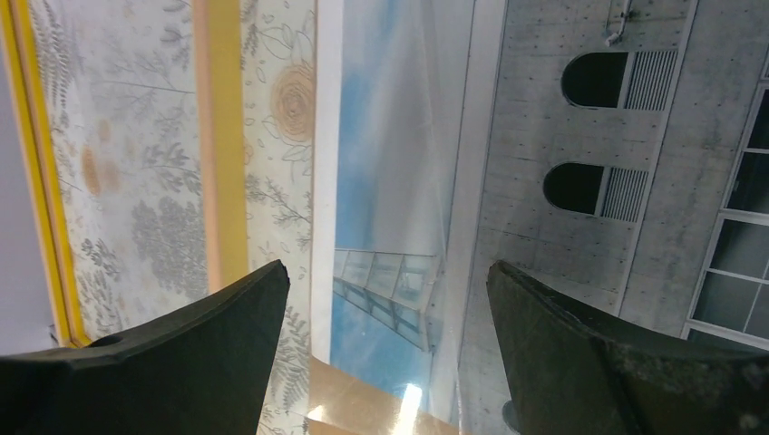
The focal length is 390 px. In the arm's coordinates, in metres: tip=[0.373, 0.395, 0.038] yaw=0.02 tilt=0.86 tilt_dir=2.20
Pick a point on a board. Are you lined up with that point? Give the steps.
Board: at (363, 399)
Where the gripper would land, going straight down: (422, 252)
Offset right in the picture ≈ -0.037 m
Offset up in the picture ≈ -0.089 m
Picture right, in the arm's axes = (cos(yaw), sin(yaw)) = (cos(0.02), sin(0.02)) = (1.000, 0.020)
Picture up, in the arm's axes = (-sin(yaw), cos(yaw)) = (-0.020, 1.000)
Move = offset right * picture right + offset up * picture up = -0.037 * (1.000, 0.020) + (-0.089) * (-0.020, 1.000) = (-0.035, -0.090) m
Target = tip + move = (0.373, 0.395) + (-0.035, -0.090) = (0.338, 0.305) m
Distance to move = sqrt((-0.035)^2 + (-0.090)^2) = 0.097 m
Lined up (within 0.02 m)? 0.097 >= 0.02, so no
